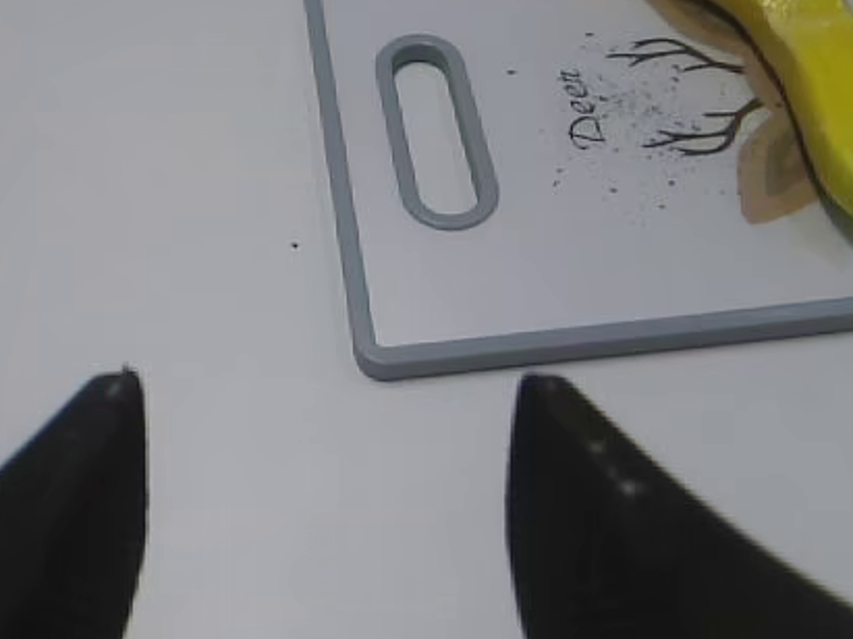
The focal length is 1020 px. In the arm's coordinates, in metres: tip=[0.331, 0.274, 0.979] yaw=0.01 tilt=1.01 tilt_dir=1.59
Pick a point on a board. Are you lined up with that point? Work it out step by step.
Board: at (345, 233)
Where the gripper would land, going straight down: below the image
Gap right in the image ≈ 0.010 m
Gap up in the image ≈ 0.189 m
Image right, in the arm's axes = (cos(yaw), sin(yaw)) = (cos(0.01), sin(0.01)) = (1.000, 0.010)
Image up, in the arm's axes = (-sin(yaw), cos(yaw)) = (-0.010, 1.000)
Move = gap right * image right + gap up * image up = 0.010 * (1.000, 0.010) + 0.189 * (-0.010, 1.000) = (0.008, 0.189) m
New position = tip + move = (0.331, 0.274) + (0.008, 0.189) = (0.339, 0.463) m
Distance to move = sqrt(0.008^2 + 0.189^2) = 0.189 m
Lined up (within 0.02 m)? 0.189 >= 0.02, so no
